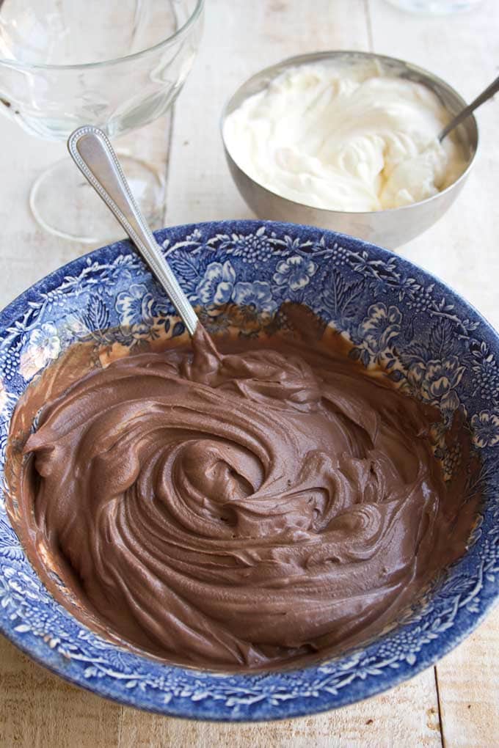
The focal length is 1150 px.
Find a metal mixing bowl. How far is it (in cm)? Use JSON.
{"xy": [356, 221], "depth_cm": 57.5}
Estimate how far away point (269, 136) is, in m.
0.637
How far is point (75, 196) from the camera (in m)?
0.667
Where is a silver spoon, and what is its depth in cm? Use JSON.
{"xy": [125, 210], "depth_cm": 53.6}
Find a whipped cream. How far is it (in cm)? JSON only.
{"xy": [345, 138], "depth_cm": 63.1}
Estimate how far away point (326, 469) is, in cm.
50.3
